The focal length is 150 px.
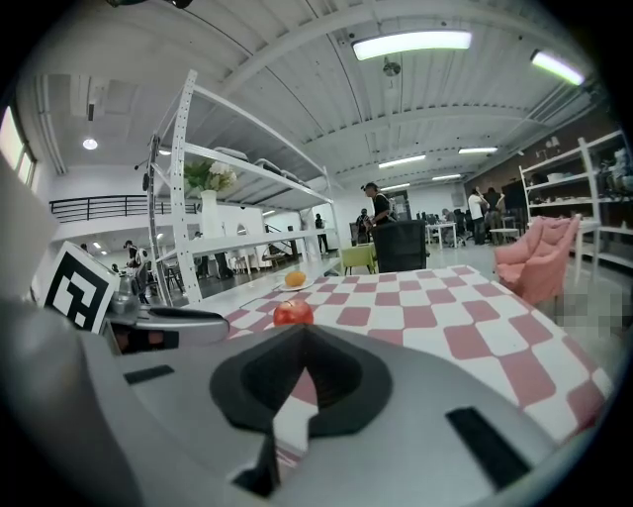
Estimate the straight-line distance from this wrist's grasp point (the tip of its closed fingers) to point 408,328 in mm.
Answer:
242

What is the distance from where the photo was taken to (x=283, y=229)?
4.73 metres

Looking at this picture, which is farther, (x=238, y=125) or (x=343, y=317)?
(x=238, y=125)

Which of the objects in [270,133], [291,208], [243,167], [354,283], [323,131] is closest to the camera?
[354,283]

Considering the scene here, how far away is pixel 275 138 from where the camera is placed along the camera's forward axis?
1.04m

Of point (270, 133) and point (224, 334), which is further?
point (270, 133)

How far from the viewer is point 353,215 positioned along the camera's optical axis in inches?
188.31

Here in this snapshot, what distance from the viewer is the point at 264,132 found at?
0.95 metres

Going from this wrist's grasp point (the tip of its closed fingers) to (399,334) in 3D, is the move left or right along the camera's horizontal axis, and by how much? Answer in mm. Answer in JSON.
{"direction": "right", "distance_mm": 162}

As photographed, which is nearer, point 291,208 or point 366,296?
point 366,296

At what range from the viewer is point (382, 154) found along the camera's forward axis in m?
3.37

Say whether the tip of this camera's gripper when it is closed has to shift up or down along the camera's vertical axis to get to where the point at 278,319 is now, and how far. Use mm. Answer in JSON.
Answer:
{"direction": "down", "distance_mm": 73}

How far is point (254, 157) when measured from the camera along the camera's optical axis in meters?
1.28

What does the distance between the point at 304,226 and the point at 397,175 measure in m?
4.18

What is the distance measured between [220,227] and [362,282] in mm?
661

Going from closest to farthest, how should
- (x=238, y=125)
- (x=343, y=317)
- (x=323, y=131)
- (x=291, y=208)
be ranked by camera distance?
1. (x=343, y=317)
2. (x=238, y=125)
3. (x=291, y=208)
4. (x=323, y=131)

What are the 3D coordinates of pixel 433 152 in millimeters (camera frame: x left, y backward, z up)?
(-3470, -3082, 2858)

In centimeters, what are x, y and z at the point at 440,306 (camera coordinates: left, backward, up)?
(-28.2, -25.7, -11.9)

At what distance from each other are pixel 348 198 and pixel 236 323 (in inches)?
196.47

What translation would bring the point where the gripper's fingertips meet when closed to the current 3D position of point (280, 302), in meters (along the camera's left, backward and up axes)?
(0.100, -0.381, -0.117)

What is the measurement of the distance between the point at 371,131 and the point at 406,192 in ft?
10.63

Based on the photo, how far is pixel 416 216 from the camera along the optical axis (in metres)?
4.50

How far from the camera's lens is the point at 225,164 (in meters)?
0.57

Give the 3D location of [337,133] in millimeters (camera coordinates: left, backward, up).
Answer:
(-488, -2366, 2245)

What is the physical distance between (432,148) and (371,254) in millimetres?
3716

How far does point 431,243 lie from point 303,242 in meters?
5.14

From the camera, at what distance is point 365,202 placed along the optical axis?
15.153 feet
